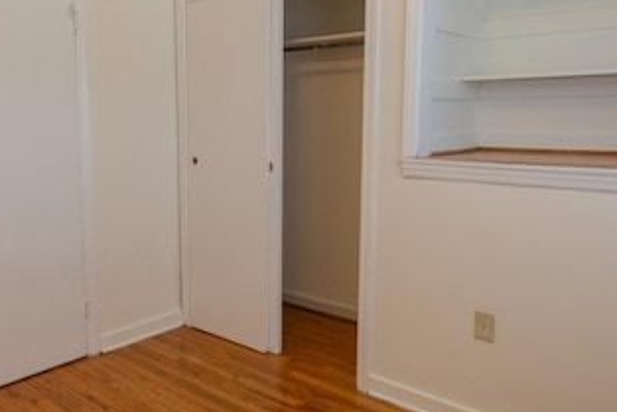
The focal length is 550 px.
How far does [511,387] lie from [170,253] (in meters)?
1.93

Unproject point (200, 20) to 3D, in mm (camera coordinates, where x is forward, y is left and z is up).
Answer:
(3004, 624, 1051)

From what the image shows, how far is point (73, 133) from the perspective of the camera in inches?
105

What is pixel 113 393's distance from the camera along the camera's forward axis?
8.35ft

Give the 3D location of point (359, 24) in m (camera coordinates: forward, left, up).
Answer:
(3.51, -0.30, 1.15)

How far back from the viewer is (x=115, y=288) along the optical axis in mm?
2998

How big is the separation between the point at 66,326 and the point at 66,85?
1.25 m

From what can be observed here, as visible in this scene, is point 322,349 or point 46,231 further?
point 322,349

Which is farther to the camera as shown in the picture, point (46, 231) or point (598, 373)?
point (46, 231)

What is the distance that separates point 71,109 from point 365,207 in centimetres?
153

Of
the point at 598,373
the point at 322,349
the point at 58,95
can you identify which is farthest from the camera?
the point at 322,349

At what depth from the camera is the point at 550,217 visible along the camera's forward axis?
218 cm

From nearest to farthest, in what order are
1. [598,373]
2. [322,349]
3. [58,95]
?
[598,373] < [58,95] < [322,349]

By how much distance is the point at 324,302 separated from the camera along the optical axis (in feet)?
12.3

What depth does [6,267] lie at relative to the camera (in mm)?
2464

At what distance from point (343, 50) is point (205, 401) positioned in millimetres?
2182

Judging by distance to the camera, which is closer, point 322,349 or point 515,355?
point 515,355

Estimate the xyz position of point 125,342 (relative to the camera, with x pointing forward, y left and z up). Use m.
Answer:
(3.06, 1.06, -0.77)

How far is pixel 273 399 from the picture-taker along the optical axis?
8.49ft

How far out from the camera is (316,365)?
2958 mm

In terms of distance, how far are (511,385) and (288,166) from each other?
1.96m

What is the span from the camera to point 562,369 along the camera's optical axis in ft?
7.34

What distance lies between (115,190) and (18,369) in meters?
1.03
